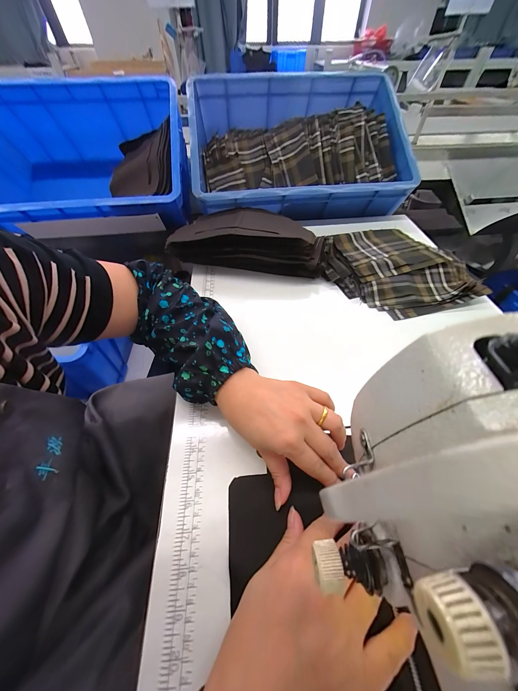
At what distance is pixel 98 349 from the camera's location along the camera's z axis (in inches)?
23.42

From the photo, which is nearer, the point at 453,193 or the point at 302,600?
the point at 302,600

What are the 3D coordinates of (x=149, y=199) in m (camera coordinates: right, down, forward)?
(-0.228, -0.303, 0.481)

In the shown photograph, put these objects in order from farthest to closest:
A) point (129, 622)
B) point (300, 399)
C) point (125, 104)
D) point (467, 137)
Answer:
1. point (467, 137)
2. point (125, 104)
3. point (129, 622)
4. point (300, 399)

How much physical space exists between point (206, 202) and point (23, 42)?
0.34 m

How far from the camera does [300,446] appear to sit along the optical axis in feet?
0.71

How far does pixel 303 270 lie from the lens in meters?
0.43

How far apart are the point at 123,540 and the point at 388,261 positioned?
0.63m

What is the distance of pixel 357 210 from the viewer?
0.59 metres

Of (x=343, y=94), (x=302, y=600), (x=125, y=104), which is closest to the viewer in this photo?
(x=302, y=600)

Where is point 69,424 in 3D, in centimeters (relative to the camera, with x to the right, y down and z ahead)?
(-20.8, 8.6, 25.5)

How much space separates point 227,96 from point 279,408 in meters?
0.73

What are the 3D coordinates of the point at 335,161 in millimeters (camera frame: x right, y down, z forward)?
(187, -450, 566)

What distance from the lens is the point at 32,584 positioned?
200 mm

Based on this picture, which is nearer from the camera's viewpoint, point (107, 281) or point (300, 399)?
point (300, 399)

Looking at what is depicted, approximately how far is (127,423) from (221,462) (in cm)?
26.1

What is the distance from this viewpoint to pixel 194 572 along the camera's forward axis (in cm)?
20.7

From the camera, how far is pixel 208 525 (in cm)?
22.8

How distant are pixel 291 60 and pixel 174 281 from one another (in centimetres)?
268.1

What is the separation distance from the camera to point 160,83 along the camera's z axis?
1.699 feet

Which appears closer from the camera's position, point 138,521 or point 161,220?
point 138,521

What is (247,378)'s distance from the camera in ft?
0.85

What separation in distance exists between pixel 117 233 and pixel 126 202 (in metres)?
0.09
